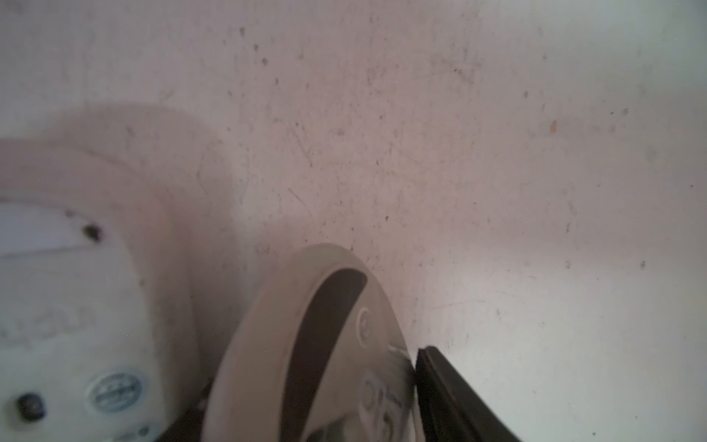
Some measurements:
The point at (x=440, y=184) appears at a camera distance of 12.1cm.
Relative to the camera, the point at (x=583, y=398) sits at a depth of 17.1cm.
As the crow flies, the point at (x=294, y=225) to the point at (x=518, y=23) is 15.0cm.
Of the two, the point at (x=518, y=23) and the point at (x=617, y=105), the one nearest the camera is the point at (x=518, y=23).
